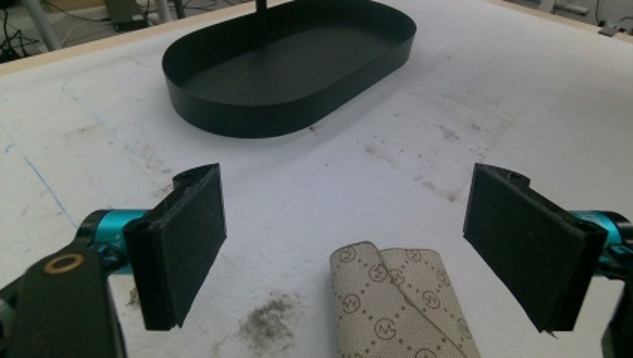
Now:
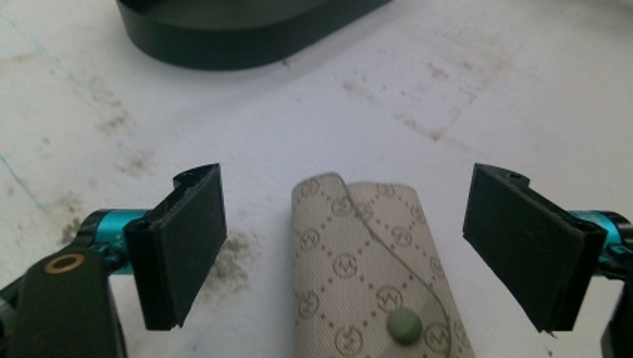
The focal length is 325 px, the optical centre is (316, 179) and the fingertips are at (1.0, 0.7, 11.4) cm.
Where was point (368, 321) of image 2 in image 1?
out of view
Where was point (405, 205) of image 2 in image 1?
[431, 268]
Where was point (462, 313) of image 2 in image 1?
out of view
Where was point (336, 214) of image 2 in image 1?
[373, 280]
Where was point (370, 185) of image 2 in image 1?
[400, 251]
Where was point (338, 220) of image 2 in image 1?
[375, 285]
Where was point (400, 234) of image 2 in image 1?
[430, 298]
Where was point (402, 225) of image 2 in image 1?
[430, 289]
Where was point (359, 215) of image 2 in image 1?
[392, 281]
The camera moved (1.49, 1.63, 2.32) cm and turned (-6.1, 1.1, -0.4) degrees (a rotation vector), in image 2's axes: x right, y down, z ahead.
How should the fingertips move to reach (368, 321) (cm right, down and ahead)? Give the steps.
Same point in image 1: out of view, so can't triangulate
Estimated depth ≈ 10.4 cm
Right of the camera = (x − centre x) × depth / focal length = (368 − 316) × 10.4 / 325 = 1.7 cm
Down from the camera = (y − centre y) × depth / focal length = (321 − 179) × 10.4 / 325 = 4.5 cm
From the fingertips = (right, down, depth) − fingertips = (1.7, 4.5, 10.4) − (1.0, 0.7, 11.4) = (0.7, 3.8, -1.0) cm
Between the fingers? no
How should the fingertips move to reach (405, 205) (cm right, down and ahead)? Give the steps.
Same point in image 1: (431, 268)
Lens distortion: small
With the camera's turn undone = (431, 268) rotated by (6.1, -1.1, 0.4) degrees = (421, 232)
Parallax in y = 232 − 205 = 27 px
Pixels from centre = 232 − 179 = 53 px
Depth = (focal length × move down − pixels from centre × move ahead) / parallax = (325 × 1.63 − 53 × 2.32) / 27 = (529.75 − 122.96) / 27 = 406.79 / 27 = 15.1 cm
Right of the camera = (x − centre x) × depth / focal length = (405 − 316) × 15.1 / 325 = 4.1 cm
Down from the camera = (y − centre y) × depth / focal length = (205 − 179) × 15.1 / 325 = 1.2 cm
From the fingertips = (right, down, depth) − fingertips = (4.1, 1.2, 15.1) − (1.0, 0.7, 11.4) = (3.1, 0.5, 3.7) cm
Between the fingers? no
